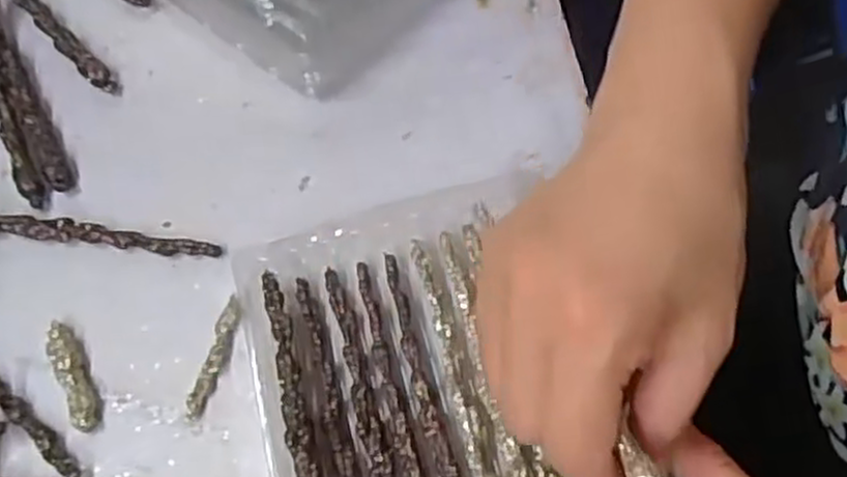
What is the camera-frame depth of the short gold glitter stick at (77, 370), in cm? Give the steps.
Opposite edges: (55, 320), (93, 432)
Actual size parallel to the image plane ≈ 5.0 cm
Size in pixels = √((93 - 55)² + (432 - 320)²) = 118 px
Focal length ≈ 790 px
Distance = focal length × actual size / size in pixels = 790 × 5.0 / 118 = 33.5 cm
